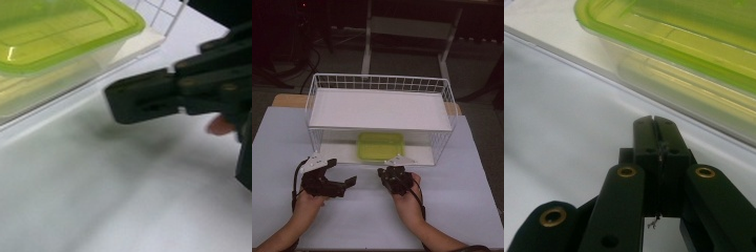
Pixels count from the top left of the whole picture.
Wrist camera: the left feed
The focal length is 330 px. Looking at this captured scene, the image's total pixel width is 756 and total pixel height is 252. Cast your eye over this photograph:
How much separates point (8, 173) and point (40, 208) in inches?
1.11

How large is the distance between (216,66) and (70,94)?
11.2 cm

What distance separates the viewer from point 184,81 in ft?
0.632

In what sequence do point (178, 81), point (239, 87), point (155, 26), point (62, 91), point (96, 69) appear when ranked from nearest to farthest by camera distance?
point (239, 87) < point (178, 81) < point (62, 91) < point (96, 69) < point (155, 26)

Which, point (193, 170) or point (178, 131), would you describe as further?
point (178, 131)

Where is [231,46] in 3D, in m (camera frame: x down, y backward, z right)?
(-0.047, -0.208, 0.059)

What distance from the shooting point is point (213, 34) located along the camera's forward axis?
0.482 meters

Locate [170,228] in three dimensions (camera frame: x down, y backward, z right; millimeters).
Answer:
(62, -216, 25)

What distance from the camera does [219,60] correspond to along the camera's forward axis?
20.2 centimetres

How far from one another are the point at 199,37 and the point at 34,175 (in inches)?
13.12

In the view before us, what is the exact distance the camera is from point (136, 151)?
0.822 ft

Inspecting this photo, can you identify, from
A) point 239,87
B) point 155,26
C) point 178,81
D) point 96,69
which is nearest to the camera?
point 239,87

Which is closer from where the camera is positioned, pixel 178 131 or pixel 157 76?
pixel 157 76

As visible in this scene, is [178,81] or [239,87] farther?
[178,81]

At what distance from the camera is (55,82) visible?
238mm

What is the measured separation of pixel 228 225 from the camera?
23.9cm

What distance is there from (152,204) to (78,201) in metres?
0.051

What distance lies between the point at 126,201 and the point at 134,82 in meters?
0.074

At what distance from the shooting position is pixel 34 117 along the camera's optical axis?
8.99 inches

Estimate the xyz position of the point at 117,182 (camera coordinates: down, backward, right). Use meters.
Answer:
(0.037, -0.222, -0.006)

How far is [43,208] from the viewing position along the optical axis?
18.3 cm

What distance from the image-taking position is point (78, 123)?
0.244m

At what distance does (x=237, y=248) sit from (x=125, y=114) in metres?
0.108
